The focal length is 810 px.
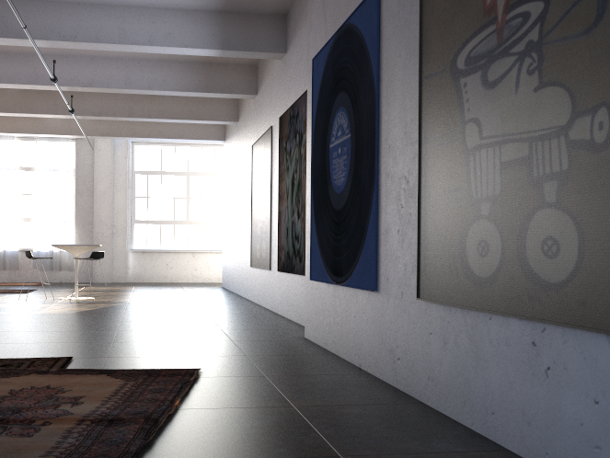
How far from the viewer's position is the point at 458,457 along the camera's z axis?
11.0ft

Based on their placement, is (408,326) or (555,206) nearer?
(555,206)

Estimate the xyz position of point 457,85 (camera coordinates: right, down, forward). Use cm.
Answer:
(77, -72, 415)

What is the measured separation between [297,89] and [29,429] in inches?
273

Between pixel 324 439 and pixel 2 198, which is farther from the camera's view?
pixel 2 198

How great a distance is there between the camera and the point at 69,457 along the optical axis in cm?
319

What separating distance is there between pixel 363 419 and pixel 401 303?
1.10 m

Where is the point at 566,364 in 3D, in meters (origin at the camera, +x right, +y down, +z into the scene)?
(0.98, 0.51, 3.05)

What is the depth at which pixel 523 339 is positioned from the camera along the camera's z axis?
3402mm

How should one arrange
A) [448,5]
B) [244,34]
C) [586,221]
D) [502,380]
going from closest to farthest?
[586,221]
[502,380]
[448,5]
[244,34]

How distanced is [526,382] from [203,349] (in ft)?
13.3

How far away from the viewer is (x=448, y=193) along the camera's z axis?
4243 mm

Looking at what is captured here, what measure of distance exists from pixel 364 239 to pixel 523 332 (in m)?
2.55

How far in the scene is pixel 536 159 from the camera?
3.29 metres

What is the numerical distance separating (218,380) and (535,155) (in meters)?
2.82

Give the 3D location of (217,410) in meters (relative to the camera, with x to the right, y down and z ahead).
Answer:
(-0.46, 0.97, 4.31)

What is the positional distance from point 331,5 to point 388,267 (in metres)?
2.86

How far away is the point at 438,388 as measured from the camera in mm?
4371

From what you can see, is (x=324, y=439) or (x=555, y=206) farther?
(x=324, y=439)

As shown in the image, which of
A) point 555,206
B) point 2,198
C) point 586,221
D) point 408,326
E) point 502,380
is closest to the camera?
point 586,221

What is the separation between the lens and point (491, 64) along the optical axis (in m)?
3.74

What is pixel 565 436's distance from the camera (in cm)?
304

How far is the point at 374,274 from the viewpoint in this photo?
5616 millimetres
